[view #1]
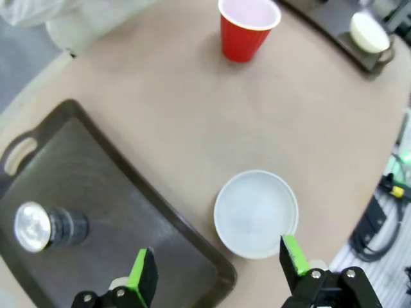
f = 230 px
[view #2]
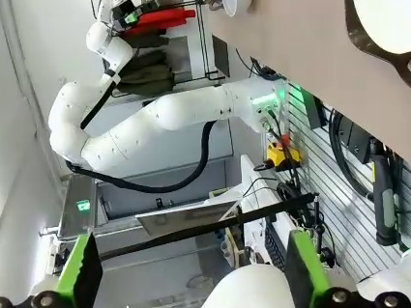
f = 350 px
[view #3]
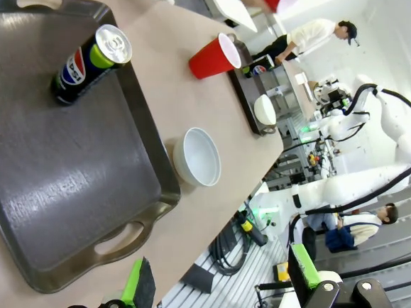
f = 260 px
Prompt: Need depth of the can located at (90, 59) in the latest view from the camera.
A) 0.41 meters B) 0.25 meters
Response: B) 0.25 meters

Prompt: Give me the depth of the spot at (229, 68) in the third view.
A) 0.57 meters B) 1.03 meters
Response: A) 0.57 meters

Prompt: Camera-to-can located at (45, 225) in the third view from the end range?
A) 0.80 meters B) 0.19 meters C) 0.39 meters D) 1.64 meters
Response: B) 0.19 meters

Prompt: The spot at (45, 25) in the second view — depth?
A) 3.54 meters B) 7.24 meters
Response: A) 3.54 meters

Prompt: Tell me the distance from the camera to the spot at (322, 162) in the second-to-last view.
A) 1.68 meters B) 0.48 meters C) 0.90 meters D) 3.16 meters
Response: C) 0.90 meters

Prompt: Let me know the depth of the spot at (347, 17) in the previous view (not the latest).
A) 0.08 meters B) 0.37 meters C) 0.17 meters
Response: B) 0.37 meters

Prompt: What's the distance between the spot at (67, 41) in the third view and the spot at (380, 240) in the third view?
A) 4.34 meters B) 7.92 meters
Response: A) 4.34 meters

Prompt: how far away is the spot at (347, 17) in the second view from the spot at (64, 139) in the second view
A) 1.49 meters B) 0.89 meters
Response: B) 0.89 meters

